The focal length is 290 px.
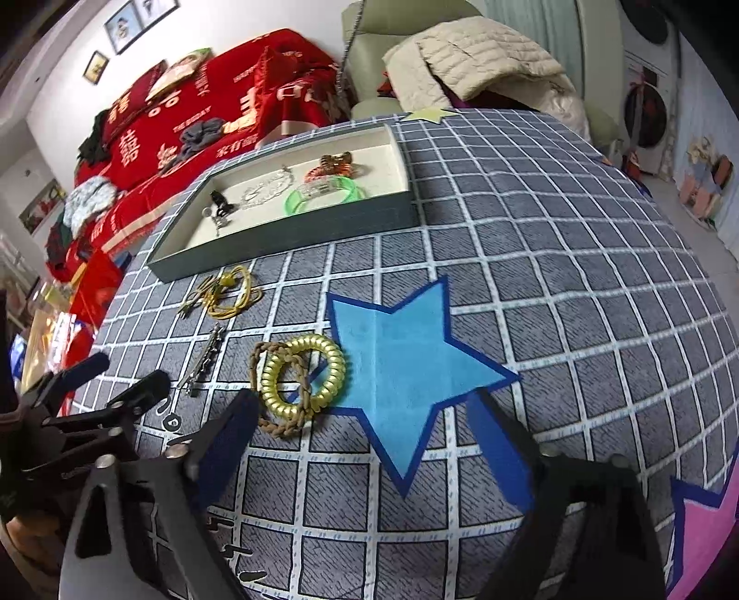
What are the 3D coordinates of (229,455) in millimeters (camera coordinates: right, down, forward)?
(-44, 47, 80)

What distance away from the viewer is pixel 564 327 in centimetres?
14.8

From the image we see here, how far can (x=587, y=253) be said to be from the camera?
17.4 cm

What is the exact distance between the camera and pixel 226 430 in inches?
3.17

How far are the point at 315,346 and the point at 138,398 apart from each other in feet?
0.39

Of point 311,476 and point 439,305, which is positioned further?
point 439,305

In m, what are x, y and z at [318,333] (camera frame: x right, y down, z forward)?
(-0.028, 0.012, 0.188)

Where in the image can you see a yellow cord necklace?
(230, 293)

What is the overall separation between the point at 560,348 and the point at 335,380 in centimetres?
13.8

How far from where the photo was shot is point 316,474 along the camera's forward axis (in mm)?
134

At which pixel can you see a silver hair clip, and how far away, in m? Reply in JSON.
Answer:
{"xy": [206, 360], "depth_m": 0.195}

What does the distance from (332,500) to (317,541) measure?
2.6 cm

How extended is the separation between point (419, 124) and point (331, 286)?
0.37 m

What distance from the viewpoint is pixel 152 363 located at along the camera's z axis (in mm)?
211

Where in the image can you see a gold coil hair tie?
(303, 373)

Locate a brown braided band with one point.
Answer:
(277, 418)

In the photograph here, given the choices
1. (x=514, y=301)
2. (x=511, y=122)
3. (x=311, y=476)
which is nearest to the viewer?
(x=311, y=476)

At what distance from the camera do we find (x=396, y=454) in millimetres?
133

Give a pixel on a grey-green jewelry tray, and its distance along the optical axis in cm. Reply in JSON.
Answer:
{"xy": [295, 225], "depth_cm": 22.6}

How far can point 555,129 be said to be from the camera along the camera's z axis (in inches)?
12.81

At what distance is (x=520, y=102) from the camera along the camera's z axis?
19.84 inches

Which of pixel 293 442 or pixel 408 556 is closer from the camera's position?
pixel 408 556
